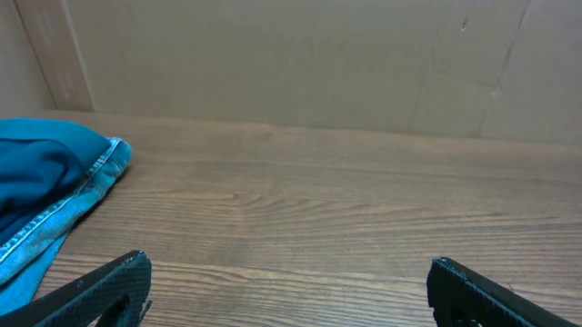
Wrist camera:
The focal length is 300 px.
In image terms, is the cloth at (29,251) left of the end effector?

Yes.

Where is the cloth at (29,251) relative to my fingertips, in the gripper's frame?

9.5 inches left; 4.7 inches down; 5.4 inches forward.

